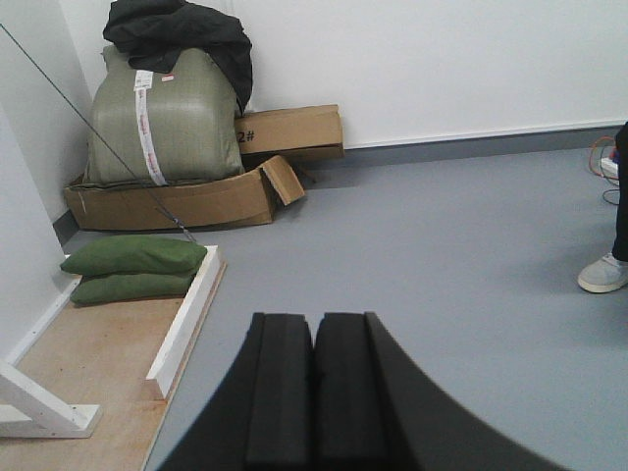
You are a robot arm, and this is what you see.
Q1. How far do you reckon point 175,93 is from point 501,155, in m? Answer in a sentence.
A1. The actual distance between point 175,93 and point 501,155 is close to 1.59 meters.

Q2. How far do you reckon point 58,96 is from point 273,237, in m? Answer in a sentence.
A2. The actual distance between point 58,96 and point 273,237 is close to 1.20 meters.

Q3. How far do you reckon point 473,301 is from point 76,130, in m? Answer in a sentence.
A3. The actual distance between point 473,301 and point 76,130 is close to 1.95 meters.

Q4. Work out how far point 501,155 is from the camera's viewpoint. I need it in m. Answer in a sentence.
A4. The camera sees point 501,155 at a depth of 2.44 meters.

